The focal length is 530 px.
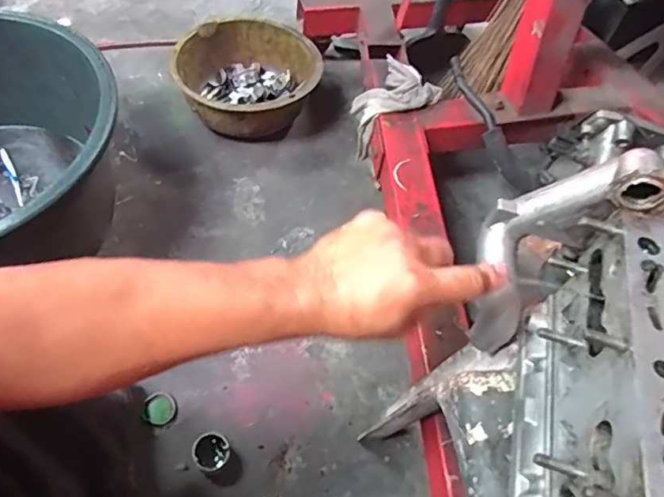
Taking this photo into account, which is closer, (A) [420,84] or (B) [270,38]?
(A) [420,84]

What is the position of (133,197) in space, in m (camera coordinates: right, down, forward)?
(-0.406, -0.105, 1.061)

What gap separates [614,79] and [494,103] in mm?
289

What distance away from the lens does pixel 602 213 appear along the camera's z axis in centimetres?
40.4

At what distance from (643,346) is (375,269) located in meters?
0.162

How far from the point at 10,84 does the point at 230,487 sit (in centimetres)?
88.7

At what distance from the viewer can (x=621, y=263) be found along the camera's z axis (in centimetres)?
37.8

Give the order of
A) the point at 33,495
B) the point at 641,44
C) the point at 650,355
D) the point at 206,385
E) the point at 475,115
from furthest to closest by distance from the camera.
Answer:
the point at 641,44 → the point at 475,115 → the point at 206,385 → the point at 33,495 → the point at 650,355

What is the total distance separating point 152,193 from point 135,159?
5.22 inches

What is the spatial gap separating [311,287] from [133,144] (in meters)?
1.003

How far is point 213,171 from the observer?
111.1 cm

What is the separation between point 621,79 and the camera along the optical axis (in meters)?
1.089

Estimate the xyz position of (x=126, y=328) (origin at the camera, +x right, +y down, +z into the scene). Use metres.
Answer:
(-0.119, 0.046, 0.304)

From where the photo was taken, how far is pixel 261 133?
1130mm

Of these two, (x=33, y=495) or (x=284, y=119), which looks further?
(x=284, y=119)

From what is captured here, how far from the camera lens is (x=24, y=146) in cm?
115.8

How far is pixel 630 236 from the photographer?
382 millimetres

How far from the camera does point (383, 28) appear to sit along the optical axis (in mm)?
1122

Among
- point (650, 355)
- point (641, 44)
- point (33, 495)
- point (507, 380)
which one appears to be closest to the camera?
point (650, 355)

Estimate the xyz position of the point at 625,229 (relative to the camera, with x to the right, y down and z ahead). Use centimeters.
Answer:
(20.2, -1.4, 38.7)

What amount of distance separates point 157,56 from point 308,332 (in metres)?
1.206

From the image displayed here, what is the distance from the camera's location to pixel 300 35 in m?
1.231
